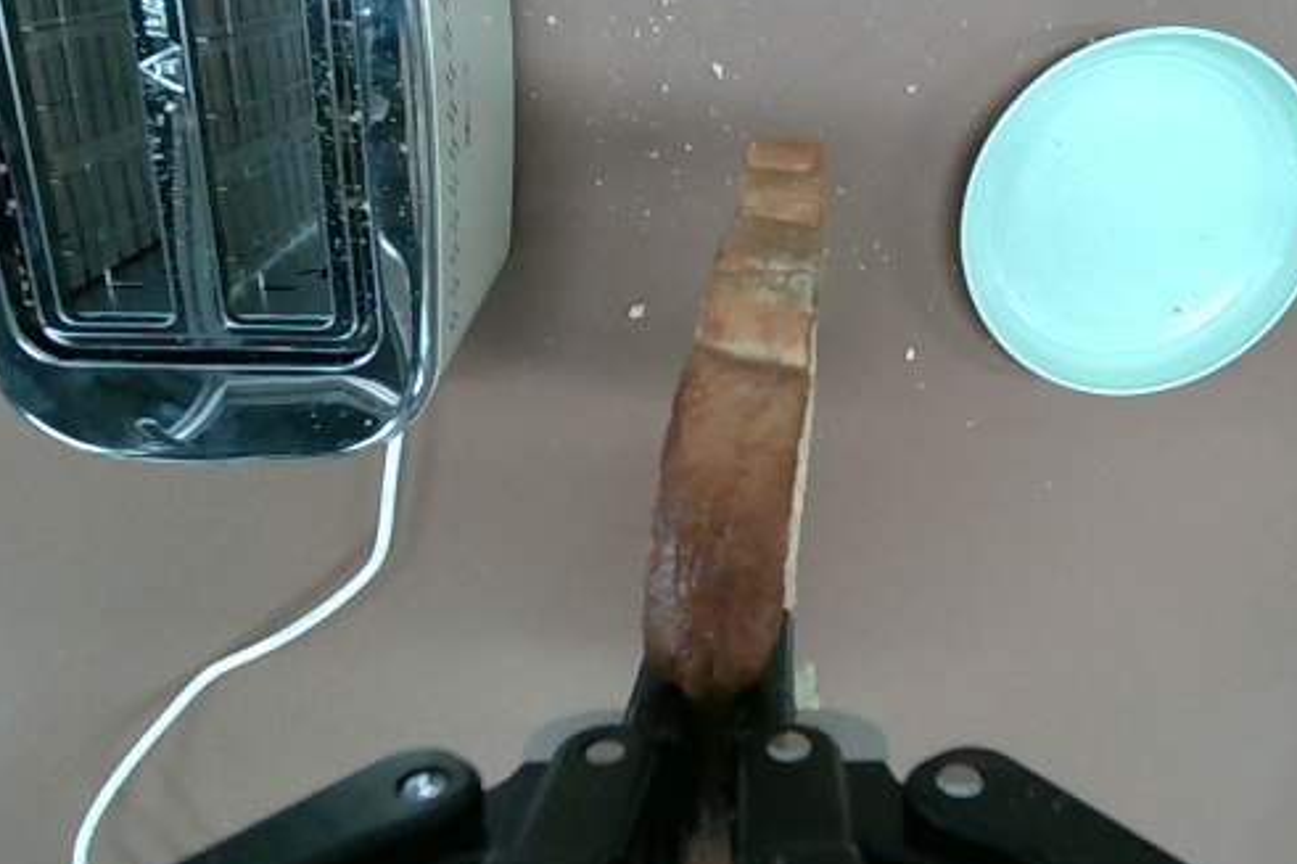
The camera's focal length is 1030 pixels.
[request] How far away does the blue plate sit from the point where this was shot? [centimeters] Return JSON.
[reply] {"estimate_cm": 54.3}
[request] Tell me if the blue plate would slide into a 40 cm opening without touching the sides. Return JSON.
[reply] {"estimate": true}
